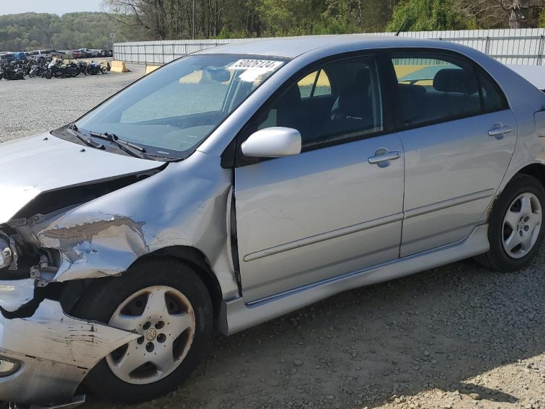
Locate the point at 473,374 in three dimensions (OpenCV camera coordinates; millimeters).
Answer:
(1069, 909, 3380)

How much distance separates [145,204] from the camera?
290cm

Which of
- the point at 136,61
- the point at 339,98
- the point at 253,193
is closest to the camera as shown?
the point at 253,193

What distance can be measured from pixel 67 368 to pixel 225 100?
69.7 inches

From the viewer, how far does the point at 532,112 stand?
463cm

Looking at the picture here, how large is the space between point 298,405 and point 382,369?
22.9 inches

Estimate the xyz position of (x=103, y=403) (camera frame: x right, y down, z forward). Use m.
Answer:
(-0.85, 1.00, 3.04)

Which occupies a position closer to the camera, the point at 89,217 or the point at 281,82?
the point at 89,217

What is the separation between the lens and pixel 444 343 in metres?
3.70

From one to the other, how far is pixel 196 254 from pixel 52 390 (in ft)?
3.02

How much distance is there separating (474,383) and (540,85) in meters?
2.79

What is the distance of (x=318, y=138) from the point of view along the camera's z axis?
11.8ft

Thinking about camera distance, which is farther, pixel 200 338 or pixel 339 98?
pixel 339 98

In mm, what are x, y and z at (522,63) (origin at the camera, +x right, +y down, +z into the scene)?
(8119, -4606, 20812)

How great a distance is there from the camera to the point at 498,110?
4486 mm

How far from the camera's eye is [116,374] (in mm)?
2853

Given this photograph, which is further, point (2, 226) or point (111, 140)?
point (111, 140)

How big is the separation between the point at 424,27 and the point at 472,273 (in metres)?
28.0

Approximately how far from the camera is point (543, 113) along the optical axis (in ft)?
15.4

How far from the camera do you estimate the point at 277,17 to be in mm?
60205

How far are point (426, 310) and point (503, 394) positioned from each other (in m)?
0.98

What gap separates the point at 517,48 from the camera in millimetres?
21320

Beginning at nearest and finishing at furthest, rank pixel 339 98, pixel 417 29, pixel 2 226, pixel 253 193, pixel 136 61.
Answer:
pixel 2 226
pixel 253 193
pixel 339 98
pixel 417 29
pixel 136 61
